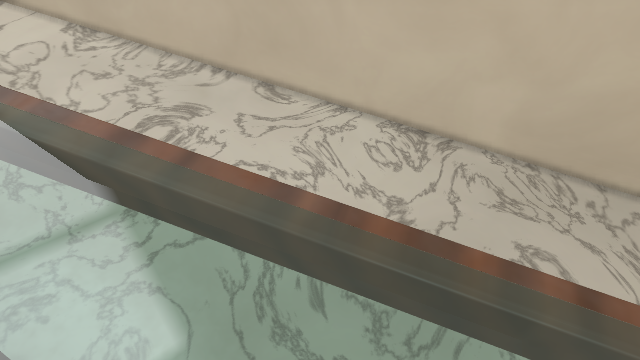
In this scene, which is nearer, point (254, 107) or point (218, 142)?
point (218, 142)

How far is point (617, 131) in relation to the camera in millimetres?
1275

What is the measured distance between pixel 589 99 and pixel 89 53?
177.8cm

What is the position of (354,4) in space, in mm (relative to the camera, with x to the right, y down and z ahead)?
(109, -552, 1282)

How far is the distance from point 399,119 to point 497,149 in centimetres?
36.4

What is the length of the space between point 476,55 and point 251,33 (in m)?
0.778

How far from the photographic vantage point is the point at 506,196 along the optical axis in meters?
1.327

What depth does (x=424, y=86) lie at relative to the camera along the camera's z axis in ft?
4.563

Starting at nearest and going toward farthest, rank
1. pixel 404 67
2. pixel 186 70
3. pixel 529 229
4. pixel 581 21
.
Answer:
pixel 581 21 → pixel 529 229 → pixel 404 67 → pixel 186 70

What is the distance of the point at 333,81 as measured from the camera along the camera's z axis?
1.499m

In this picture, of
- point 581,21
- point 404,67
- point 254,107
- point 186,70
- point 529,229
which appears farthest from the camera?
point 186,70

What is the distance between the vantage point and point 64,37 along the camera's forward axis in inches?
65.16

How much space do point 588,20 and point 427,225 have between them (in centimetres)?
70.4

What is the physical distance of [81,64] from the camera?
154.5cm

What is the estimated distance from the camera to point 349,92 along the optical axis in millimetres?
1508

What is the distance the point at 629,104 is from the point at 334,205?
4.404 ft

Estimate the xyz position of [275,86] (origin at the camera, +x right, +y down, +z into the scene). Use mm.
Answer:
(-174, -366, 1594)

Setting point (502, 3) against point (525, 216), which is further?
point (525, 216)

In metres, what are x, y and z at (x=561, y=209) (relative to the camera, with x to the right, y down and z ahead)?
(0.779, 0.095, 1.316)

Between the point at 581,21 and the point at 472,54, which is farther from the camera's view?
the point at 472,54

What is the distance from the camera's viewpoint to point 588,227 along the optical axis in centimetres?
127.5

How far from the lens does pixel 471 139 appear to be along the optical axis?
57.82 inches

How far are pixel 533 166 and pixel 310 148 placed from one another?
794 mm
